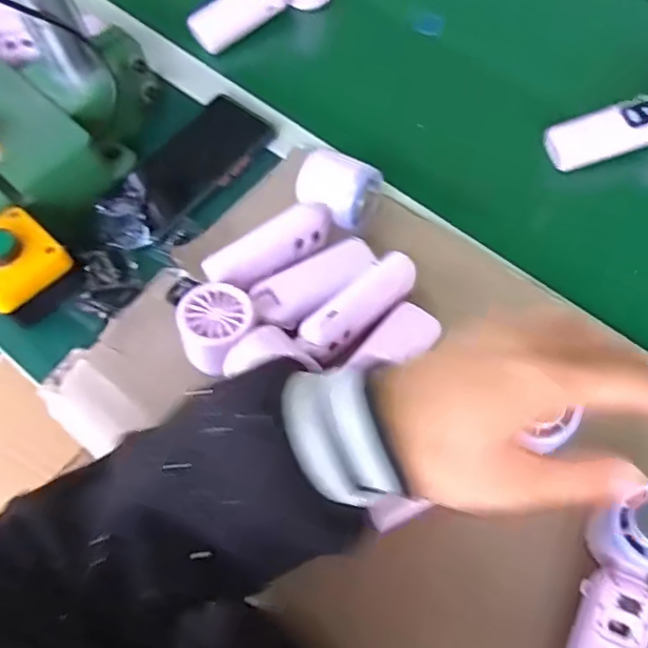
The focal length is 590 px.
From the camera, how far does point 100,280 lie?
1.759 feet

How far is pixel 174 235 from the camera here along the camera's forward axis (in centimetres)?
54.4

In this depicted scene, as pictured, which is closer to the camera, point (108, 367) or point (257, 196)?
point (108, 367)

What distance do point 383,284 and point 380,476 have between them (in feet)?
0.745

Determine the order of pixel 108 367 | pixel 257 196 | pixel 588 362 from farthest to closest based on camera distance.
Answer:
pixel 257 196 → pixel 108 367 → pixel 588 362

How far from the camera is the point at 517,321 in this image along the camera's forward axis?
275 mm

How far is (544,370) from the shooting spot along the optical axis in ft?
0.862

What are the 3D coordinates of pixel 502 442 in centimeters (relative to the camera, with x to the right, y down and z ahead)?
(8.0, 5.4, 25.4)

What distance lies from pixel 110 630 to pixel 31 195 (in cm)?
38.8

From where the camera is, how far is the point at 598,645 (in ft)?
1.111

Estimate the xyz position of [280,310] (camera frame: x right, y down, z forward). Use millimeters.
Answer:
(-31, -8, 464)

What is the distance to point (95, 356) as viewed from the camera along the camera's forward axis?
490mm

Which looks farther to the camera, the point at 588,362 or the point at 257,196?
the point at 257,196

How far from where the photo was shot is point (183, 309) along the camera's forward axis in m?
0.437

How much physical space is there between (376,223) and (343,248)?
0.212ft

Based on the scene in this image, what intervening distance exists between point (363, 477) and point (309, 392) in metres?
0.044

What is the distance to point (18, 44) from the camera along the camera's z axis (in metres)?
0.621

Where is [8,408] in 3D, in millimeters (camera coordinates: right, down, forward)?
(-374, 106, 742)

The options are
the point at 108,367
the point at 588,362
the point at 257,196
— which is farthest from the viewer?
the point at 257,196

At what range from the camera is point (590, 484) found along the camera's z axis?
24.6cm

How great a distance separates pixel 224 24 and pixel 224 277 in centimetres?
32.7

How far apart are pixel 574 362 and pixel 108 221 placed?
43.7 cm
